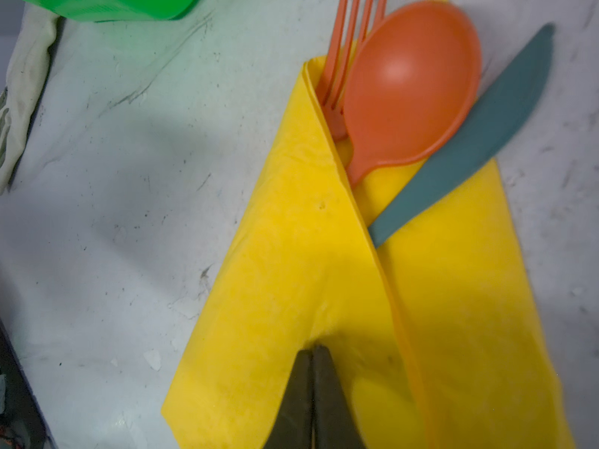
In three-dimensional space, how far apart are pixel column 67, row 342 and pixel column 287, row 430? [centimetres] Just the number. 25.1
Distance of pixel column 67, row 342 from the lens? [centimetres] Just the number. 22.1
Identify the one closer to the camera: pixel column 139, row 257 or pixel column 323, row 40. pixel column 323, row 40
